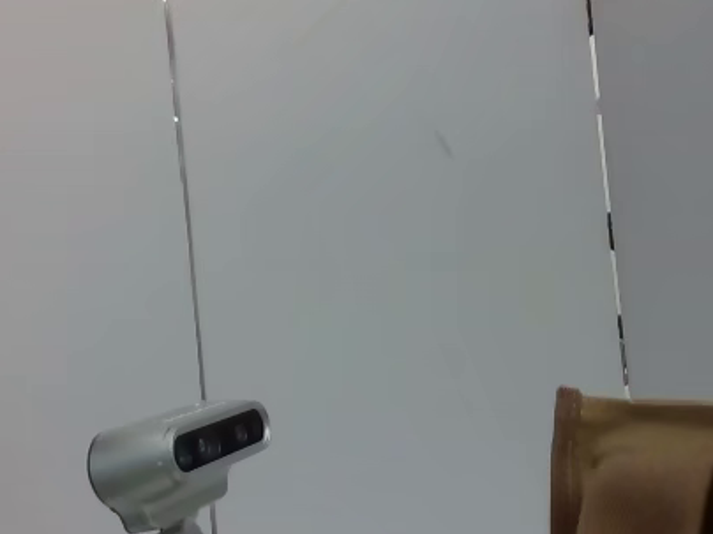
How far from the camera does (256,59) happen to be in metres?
0.916

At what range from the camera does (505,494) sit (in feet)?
3.160

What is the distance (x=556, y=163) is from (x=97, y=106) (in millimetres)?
406

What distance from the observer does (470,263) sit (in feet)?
3.149

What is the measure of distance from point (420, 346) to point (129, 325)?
251 mm

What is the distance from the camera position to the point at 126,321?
0.884m

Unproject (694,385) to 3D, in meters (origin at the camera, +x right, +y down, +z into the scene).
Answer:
(0.292, 0.102, 0.908)

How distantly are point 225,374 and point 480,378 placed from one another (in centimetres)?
23.0

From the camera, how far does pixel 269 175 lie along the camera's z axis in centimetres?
91.6

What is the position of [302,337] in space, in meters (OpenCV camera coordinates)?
(-0.046, 0.061, 0.920)

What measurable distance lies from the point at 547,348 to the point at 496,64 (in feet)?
0.866

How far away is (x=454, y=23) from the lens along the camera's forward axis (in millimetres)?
961

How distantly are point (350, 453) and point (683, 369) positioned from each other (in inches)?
11.83

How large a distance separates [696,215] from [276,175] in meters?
0.355

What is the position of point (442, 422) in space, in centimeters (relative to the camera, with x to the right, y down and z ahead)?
(7.7, 13.9, 94.9)

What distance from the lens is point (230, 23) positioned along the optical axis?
2.990 ft

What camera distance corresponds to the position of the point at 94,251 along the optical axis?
2.884 ft

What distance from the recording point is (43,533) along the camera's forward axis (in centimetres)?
86.2
